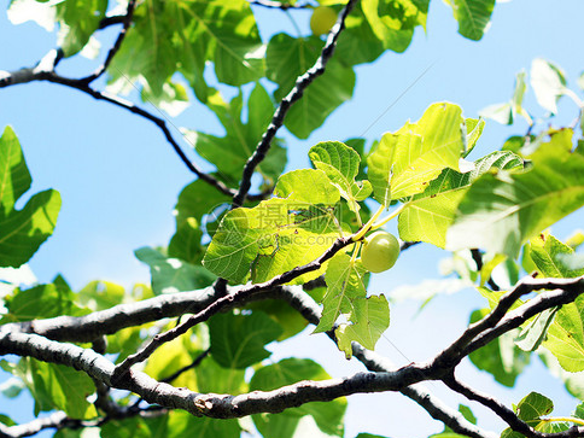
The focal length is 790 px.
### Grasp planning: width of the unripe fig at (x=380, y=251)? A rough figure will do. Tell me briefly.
Somewhere near 34 mm.

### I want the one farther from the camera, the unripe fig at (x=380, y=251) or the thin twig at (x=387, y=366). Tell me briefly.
The farther one is the thin twig.

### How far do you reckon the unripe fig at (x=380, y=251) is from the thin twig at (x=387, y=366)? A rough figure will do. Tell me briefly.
Around 209 mm.

